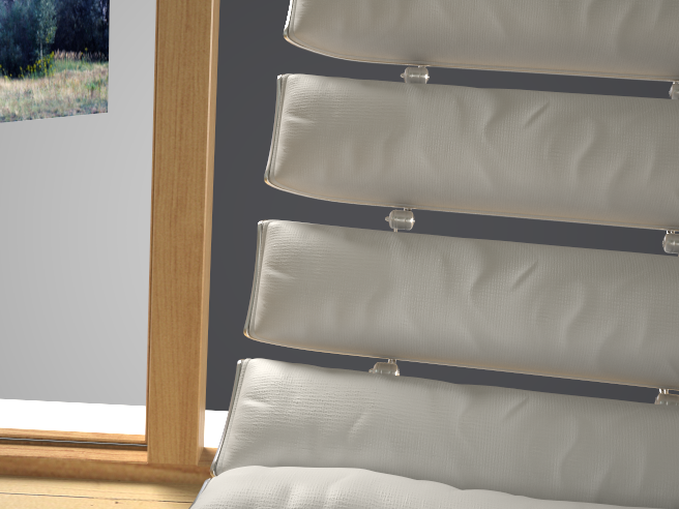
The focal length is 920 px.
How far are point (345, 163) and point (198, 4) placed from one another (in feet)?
1.78

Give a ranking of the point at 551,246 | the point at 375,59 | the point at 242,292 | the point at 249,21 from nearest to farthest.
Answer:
the point at 551,246, the point at 375,59, the point at 249,21, the point at 242,292

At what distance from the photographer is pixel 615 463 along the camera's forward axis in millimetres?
799

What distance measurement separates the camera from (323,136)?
918 mm

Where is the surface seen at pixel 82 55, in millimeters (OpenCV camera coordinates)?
(-7357, -5702, 26110)

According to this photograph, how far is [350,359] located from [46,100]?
2489 cm

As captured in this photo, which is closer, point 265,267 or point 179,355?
point 265,267

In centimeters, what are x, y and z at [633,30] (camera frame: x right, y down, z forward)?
(29, -22, 89)

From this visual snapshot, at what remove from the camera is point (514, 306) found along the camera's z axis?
34.1 inches

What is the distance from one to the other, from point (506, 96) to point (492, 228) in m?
0.54

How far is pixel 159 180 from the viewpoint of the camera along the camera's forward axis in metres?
1.39

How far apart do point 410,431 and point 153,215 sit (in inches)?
27.9

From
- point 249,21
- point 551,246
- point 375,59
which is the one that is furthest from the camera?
point 249,21

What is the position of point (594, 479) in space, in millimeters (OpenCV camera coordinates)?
(219, 193, 798)

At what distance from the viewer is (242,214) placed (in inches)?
56.1

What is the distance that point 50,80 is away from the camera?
24.7 m

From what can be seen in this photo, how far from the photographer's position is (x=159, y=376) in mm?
1460

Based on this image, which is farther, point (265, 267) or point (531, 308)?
point (265, 267)

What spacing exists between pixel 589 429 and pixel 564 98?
32cm

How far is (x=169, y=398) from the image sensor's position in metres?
1.47

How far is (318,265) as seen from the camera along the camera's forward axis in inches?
35.5

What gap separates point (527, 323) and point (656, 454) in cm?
16

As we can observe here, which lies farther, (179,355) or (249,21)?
(179,355)
